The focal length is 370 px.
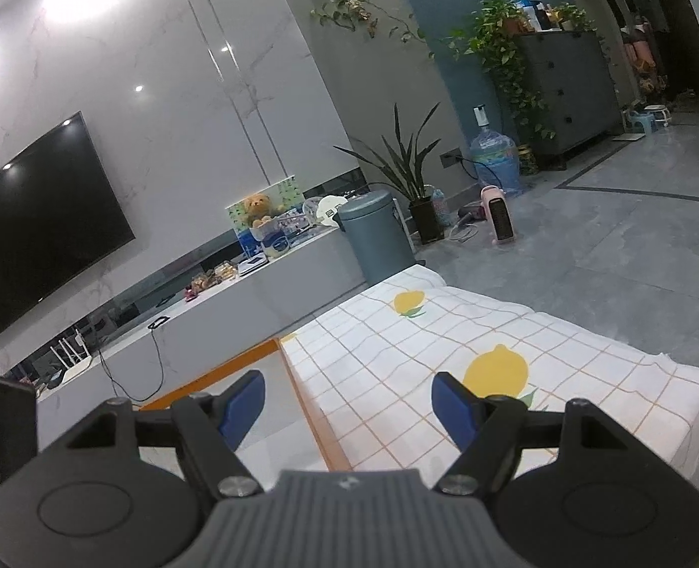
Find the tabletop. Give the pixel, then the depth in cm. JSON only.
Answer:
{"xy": [456, 332], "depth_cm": 46.1}

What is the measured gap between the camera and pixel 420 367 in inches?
17.02

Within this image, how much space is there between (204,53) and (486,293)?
1707 millimetres

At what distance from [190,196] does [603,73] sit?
3.163 m

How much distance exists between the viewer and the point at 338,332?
597 mm

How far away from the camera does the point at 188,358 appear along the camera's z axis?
1550 mm

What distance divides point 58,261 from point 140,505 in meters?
1.883

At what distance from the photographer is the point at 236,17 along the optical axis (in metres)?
1.524

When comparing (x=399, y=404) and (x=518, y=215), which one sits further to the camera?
(x=518, y=215)

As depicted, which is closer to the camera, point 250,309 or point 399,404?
point 399,404

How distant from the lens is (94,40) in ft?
4.106

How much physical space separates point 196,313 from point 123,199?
0.668 metres

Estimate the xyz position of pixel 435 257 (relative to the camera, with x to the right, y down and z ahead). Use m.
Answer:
(0.405, -0.124, 1.737)

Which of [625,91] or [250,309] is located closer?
[250,309]

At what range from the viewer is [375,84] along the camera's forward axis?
1885 millimetres

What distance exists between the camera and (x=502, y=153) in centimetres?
197.4

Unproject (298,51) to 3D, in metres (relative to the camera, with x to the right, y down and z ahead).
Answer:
(-0.267, -1.223, 1.695)

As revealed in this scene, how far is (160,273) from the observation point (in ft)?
5.541
